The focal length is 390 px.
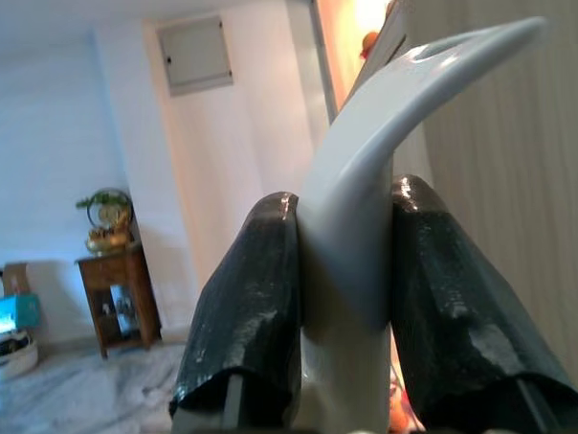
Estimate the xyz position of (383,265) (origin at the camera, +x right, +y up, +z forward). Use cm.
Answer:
(1.8, -0.9, 7.4)

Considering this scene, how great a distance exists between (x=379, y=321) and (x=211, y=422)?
41 millimetres

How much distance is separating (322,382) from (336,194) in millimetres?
48

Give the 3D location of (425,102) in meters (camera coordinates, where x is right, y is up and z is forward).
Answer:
(0.022, 0.018, 0.060)

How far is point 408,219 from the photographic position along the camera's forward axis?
0.236ft

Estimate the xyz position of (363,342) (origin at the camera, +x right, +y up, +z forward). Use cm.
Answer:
(1.6, -2.7, 8.3)

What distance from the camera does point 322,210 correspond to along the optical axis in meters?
0.071

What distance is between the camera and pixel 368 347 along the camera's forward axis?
8.4cm

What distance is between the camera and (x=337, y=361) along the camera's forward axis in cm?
8.7

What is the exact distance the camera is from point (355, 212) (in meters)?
0.069

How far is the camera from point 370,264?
0.240ft

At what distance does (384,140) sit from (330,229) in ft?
0.061

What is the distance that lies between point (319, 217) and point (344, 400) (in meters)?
0.046

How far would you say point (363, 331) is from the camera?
8.1 cm

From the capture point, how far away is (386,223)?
7.3 centimetres

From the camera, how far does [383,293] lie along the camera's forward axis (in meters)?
0.077

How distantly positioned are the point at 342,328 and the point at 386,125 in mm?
43
